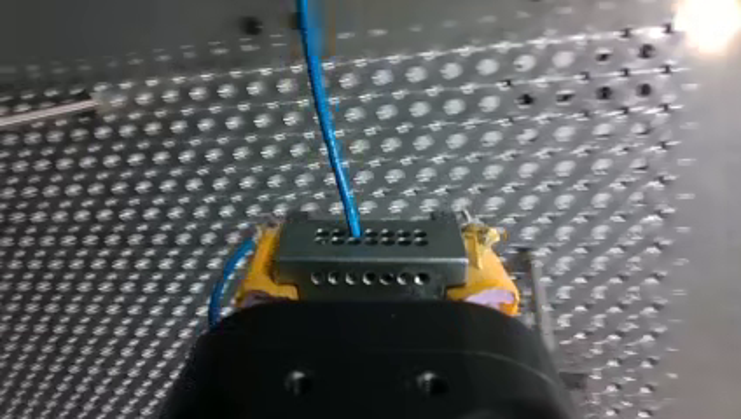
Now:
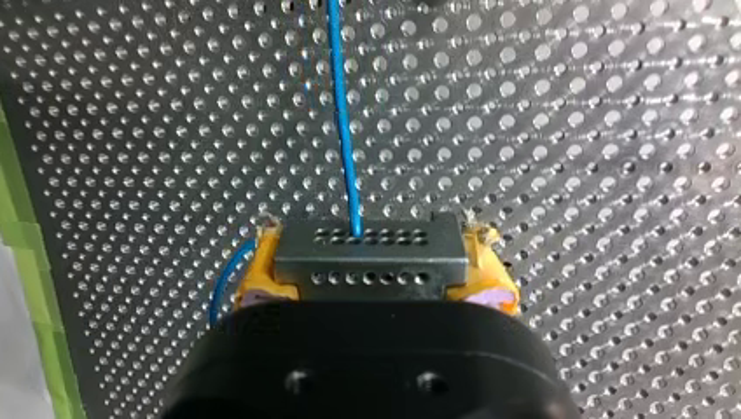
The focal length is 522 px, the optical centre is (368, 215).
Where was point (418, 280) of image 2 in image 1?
moved
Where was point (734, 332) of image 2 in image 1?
hidden
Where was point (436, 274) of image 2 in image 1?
moved
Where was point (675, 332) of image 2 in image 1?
hidden
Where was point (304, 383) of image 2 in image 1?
on the gripper
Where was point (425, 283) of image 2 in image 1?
moved
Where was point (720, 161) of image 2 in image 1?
hidden
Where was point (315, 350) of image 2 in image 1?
on the gripper
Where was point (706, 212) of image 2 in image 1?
hidden
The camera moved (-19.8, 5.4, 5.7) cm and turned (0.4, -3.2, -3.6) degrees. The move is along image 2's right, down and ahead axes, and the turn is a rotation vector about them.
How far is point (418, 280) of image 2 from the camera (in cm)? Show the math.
In image 1: it moved, so can't triangulate
Depth ~ 11.5 cm
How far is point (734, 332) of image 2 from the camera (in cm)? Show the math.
In image 1: hidden, so can't triangulate
Depth ~ 32.7 cm
